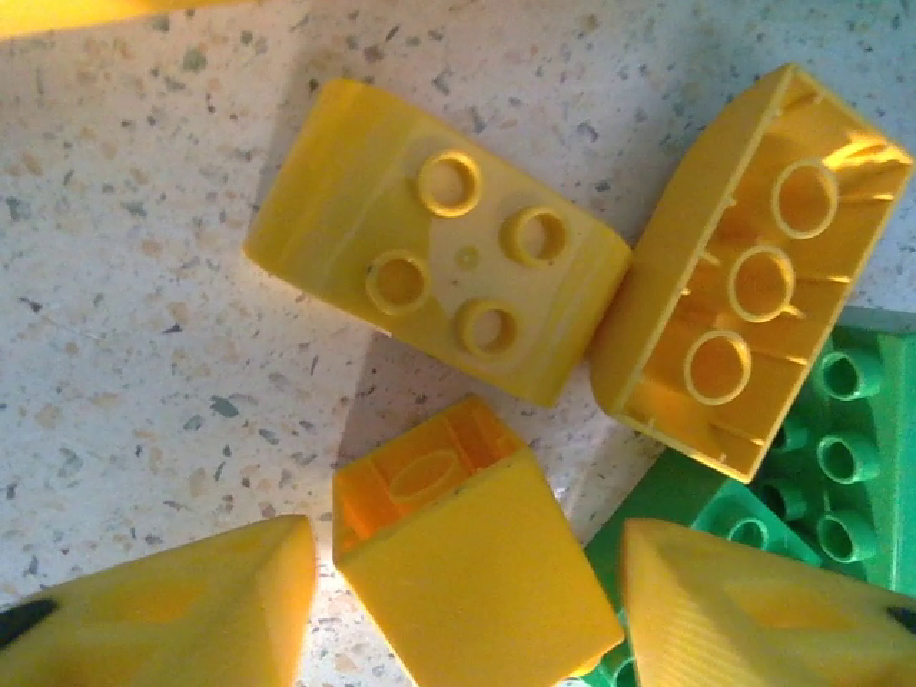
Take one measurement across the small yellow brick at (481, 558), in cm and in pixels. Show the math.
Actual size: about 3.1 cm
Opposite edges: (370, 616), (563, 516)
Size in the image = sqrt((563 - 370)^2 + (616 - 516)^2) = 217 px
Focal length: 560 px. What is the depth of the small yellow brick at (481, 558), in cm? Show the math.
Depth = focal length * actual size / size in the image = 560 * 3.1 / 217 = 8.0 cm
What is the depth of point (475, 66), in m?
0.10
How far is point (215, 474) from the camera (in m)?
0.10
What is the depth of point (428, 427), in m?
0.10
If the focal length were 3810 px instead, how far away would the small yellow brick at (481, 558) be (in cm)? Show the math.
Depth = focal length * actual size / size in the image = 3810 * 3.1 / 217 = 54.4 cm
